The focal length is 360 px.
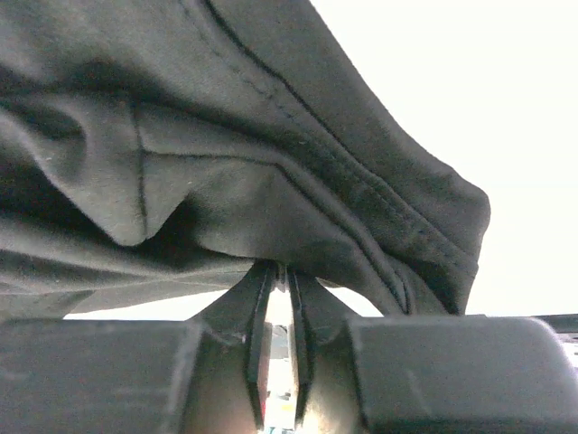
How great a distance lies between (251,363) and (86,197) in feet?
0.191

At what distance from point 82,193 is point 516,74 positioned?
99mm

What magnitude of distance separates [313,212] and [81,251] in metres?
0.081

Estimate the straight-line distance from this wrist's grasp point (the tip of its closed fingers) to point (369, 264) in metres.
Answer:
0.043

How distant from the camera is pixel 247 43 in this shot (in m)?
0.075

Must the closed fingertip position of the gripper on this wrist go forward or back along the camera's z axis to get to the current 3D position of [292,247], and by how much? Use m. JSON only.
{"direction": "back", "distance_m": 0.034}

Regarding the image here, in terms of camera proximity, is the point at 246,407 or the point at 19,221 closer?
the point at 246,407

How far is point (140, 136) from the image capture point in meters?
0.085

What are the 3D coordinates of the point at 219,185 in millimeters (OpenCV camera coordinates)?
(-19, -8, 99)

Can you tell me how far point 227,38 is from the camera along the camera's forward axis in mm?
74

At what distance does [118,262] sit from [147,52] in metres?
0.075

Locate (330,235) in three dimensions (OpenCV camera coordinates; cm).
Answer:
(1.4, 0.6, 11.1)

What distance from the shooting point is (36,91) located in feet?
0.264

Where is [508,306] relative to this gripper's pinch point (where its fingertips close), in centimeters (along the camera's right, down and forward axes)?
(12.0, 2.9, 3.7)

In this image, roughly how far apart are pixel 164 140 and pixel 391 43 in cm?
5.5

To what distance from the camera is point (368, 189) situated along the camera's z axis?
10.1cm

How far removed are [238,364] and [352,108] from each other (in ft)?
0.198

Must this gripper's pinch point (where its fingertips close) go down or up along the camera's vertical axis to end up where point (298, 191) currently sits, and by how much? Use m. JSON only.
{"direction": "up", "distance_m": 0.026}

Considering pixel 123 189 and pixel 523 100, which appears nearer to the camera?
pixel 523 100

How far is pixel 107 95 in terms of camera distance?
0.270 feet

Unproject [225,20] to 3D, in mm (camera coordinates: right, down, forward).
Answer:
(-12, -39, 71)

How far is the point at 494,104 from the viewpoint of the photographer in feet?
0.237

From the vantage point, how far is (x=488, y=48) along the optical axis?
0.203ft

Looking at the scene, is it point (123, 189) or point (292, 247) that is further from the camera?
point (292, 247)

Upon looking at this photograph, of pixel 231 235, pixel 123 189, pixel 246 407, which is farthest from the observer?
pixel 231 235

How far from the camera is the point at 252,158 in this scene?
0.092 metres

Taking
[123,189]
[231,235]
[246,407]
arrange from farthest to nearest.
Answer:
[231,235] > [123,189] > [246,407]
